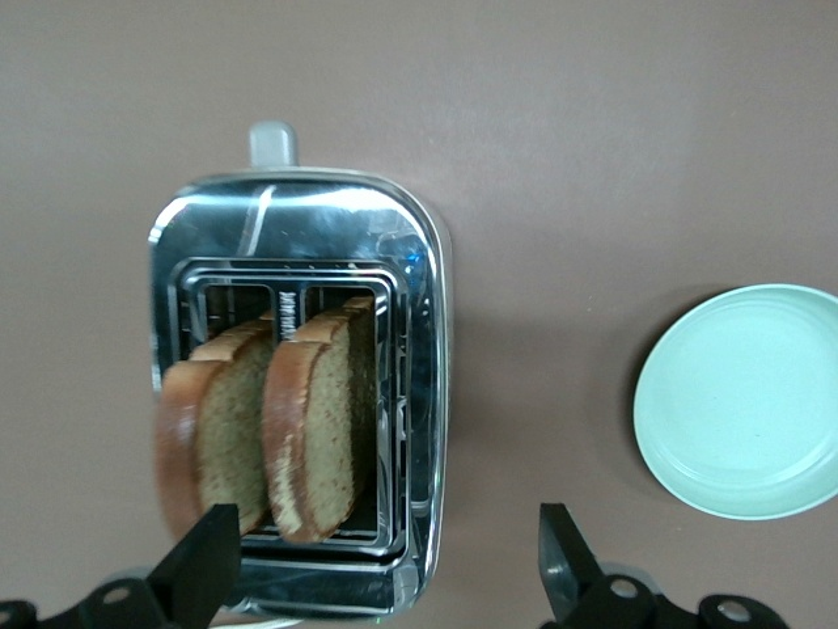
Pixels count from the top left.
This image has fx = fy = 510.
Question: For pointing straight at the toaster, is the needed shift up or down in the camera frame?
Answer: Up.

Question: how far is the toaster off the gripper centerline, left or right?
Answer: Left 6 centimeters.

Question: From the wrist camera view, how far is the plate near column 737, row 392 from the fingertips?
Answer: 37 centimeters.

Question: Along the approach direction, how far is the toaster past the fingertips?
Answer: 9 centimeters.

